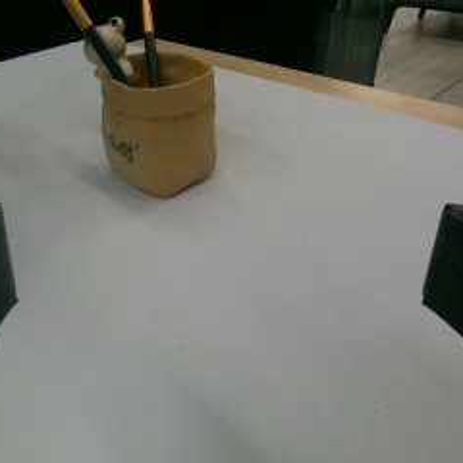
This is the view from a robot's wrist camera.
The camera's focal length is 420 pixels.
- the tan cup at 159,120 grip opening: 75 mm.
